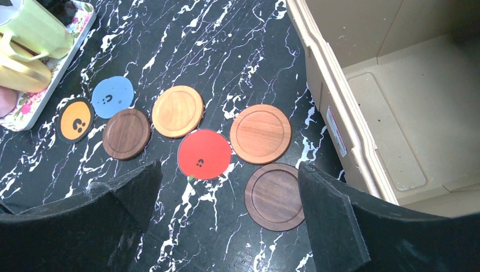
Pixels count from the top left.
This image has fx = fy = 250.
(1) Is the width of the orange-brown coaster @ (260, 131) smaller than 0.07 metres?
Solution: No.
(2) Should the floral tray @ (18, 121) be slid right or left to be centred horizontally, assuming the camera doesn't move?
Solution: Right.
(3) Find the floral tray @ (18, 121) in the image. Is the yellow-orange coaster @ (177, 113) to the right or left of it?
Solution: Right.
(4) With respect to the orange-brown coaster @ (260, 131), is the yellow-orange coaster @ (177, 113) on the right or the left as seen in the photo?
Solution: Left.
(5) Which way along the image's horizontal axis does the floral tray @ (18, 121) need to go to meet the red coaster @ (204, 149)? Reply with left or right.
Solution: Right.
